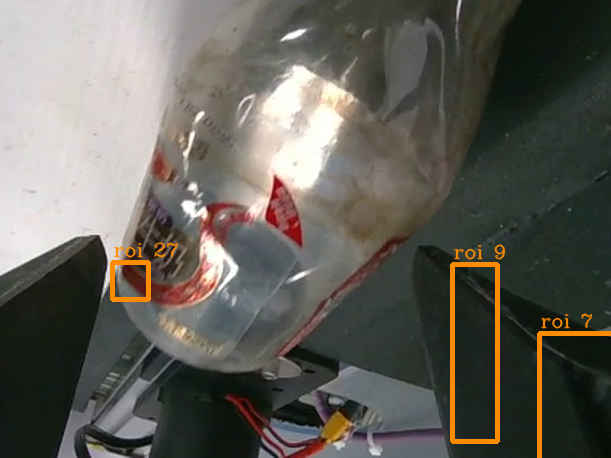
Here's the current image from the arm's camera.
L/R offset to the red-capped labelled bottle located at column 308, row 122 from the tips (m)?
From here, 0.011 metres to the right.

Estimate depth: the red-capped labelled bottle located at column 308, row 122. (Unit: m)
About 0.107 metres.

